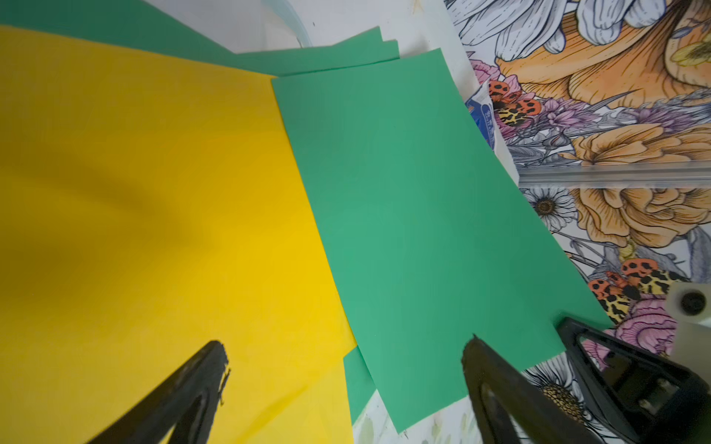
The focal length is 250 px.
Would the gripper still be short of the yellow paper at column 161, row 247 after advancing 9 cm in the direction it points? no
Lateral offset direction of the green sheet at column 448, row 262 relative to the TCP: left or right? right
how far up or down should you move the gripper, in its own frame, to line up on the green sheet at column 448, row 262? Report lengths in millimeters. down: 49
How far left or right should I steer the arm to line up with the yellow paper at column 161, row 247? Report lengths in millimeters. left: 91
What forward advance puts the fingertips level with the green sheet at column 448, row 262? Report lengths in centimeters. 12.0
